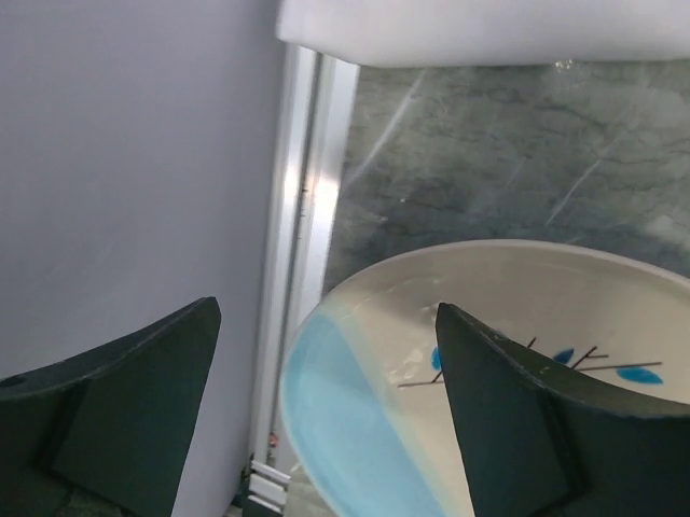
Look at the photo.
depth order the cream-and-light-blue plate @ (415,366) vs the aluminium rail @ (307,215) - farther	The aluminium rail.
